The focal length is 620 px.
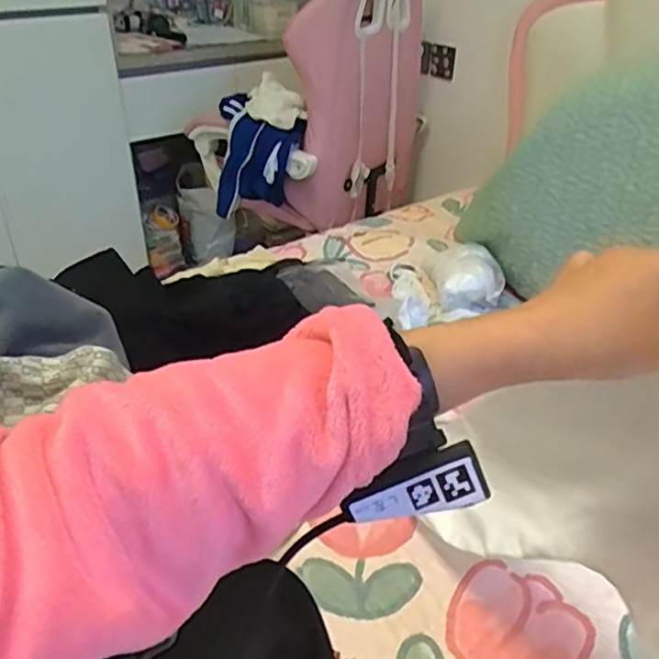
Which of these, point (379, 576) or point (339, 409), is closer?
point (339, 409)

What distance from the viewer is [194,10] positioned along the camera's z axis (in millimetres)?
2256

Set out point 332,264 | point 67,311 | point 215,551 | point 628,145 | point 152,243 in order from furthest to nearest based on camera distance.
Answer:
point 152,243
point 332,264
point 628,145
point 67,311
point 215,551

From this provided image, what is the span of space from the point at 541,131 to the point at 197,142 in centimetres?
105.2

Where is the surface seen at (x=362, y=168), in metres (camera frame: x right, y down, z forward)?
(0.088, -0.437, 1.675)

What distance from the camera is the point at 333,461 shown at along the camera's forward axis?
0.890 ft

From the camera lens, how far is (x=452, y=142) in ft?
6.177

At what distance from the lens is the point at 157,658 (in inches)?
19.06

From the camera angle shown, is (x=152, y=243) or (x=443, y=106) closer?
(x=443, y=106)

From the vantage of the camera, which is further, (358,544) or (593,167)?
(593,167)

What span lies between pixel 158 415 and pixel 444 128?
5.850 ft

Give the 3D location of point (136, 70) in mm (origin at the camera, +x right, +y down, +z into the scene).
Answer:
(-552, -741, 1766)

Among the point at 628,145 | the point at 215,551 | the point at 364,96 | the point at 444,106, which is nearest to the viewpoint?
the point at 215,551

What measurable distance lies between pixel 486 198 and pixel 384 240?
284 millimetres

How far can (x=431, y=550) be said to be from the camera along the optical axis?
2.365 feet

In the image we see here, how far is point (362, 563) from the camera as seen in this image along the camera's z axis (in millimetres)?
697

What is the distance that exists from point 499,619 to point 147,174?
1.822m

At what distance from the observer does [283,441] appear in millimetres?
263

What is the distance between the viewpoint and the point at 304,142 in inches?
62.03

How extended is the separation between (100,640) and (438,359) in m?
0.178

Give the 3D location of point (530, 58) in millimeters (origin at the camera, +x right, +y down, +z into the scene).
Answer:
(486, -654, 1491)

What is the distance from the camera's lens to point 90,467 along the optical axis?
248mm

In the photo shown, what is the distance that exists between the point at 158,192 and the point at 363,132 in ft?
2.769
